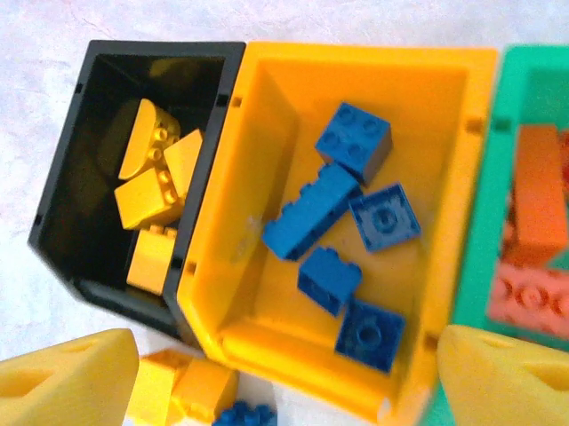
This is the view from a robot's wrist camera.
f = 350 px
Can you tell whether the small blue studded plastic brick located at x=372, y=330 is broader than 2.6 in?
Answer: no
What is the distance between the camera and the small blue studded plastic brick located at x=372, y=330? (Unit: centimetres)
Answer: About 19.2 cm.
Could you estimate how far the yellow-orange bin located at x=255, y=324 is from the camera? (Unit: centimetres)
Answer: 22.8 cm.
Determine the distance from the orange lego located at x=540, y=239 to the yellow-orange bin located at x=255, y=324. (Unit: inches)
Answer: 6.4 in
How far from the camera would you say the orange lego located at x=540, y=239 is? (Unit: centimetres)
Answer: I'd estimate 15.2 cm.
